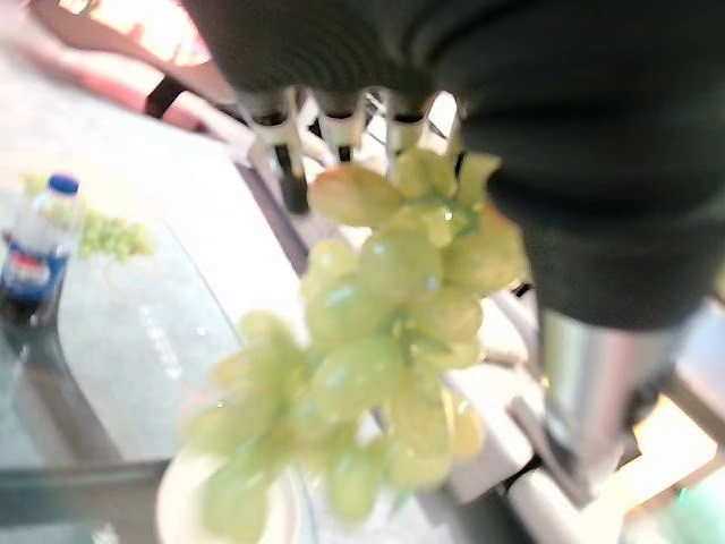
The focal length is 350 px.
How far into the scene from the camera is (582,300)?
103mm

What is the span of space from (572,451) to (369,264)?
0.538 ft

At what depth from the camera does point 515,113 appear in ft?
0.319

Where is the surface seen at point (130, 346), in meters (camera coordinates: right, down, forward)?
(-0.365, 0.083, 0.541)

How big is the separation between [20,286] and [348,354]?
531 mm

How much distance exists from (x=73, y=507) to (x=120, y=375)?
178 mm

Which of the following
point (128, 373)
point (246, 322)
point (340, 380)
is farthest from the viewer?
point (128, 373)

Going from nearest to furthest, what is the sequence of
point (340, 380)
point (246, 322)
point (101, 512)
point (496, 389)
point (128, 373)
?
point (340, 380) < point (246, 322) < point (101, 512) < point (128, 373) < point (496, 389)

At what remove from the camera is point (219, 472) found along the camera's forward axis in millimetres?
90

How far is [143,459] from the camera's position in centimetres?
43.5

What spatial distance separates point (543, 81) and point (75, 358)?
604 mm

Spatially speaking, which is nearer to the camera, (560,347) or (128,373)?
(560,347)

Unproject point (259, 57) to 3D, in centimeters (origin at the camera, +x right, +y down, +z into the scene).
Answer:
(-3.2, -6.9, 10.3)

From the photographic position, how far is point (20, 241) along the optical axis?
1.290ft

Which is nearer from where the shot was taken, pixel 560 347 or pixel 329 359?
pixel 329 359

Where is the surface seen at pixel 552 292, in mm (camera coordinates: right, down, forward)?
(57, 0, 108)

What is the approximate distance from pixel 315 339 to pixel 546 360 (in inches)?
4.07

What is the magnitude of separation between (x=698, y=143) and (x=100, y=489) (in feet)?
1.774

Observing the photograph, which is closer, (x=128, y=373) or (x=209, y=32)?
(x=209, y=32)

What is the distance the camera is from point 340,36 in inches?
3.62

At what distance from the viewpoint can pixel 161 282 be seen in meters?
0.679

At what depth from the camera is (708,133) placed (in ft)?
0.207

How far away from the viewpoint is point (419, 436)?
3.46 inches
